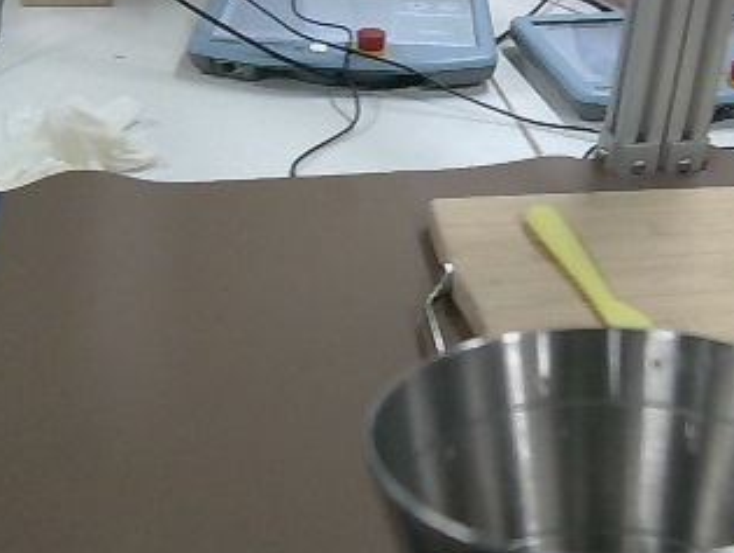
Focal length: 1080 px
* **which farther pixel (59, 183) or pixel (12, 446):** pixel (59, 183)
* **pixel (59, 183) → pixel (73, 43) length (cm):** 49.7
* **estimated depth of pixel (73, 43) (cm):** 110.5
